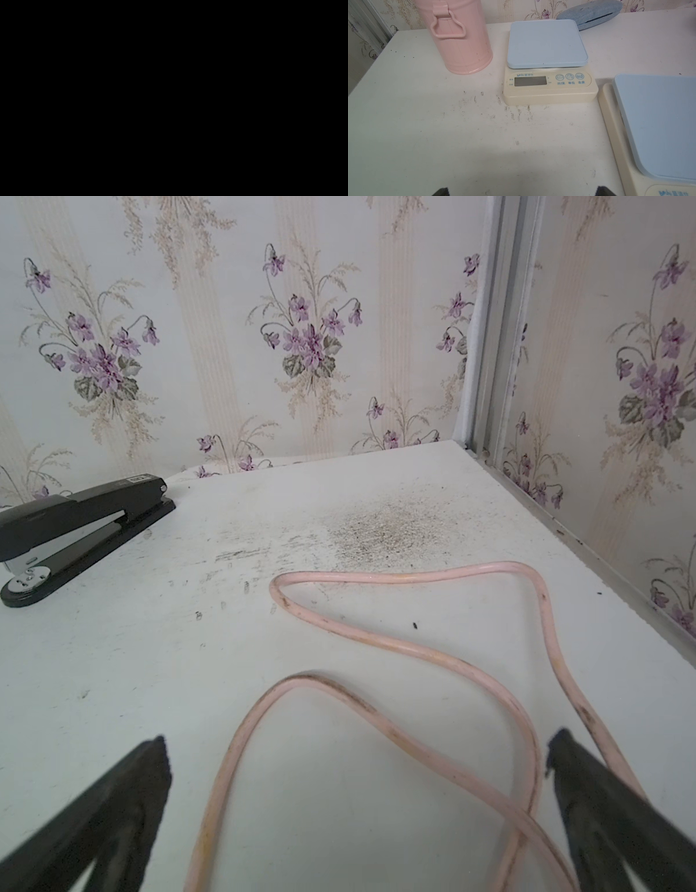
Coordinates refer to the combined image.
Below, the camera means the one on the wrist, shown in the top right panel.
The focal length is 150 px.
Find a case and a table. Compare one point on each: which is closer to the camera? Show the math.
Case: at (589, 13), depth ≈ 30.9 cm
Table: at (404, 140), depth ≈ 19.7 cm
Compare the depths: 19.7 < 30.9
Answer: table
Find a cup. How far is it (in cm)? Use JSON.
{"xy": [462, 36], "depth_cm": 21.4}
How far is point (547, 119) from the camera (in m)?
0.205
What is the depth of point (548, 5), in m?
0.375
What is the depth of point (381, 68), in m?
0.285
